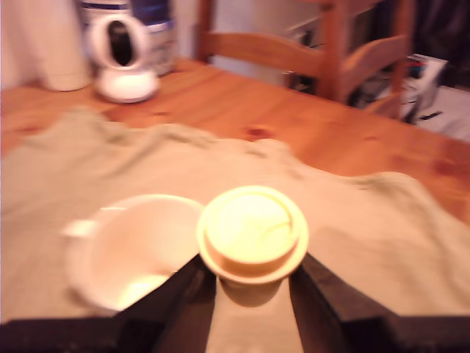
Is it the cream-beige coffee capsule or the wooden chair that's farther from the camera? Tell me briefly. Answer: The wooden chair, it's more distant.
How far off is the wooden table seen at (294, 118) from whoever took this picture? Tell me briefly. Answer: About 0.486 meters from the camera.
For my lab report, what is the width of the cream-beige coffee capsule? Tell me briefly. Answer: About 0.037 meters.
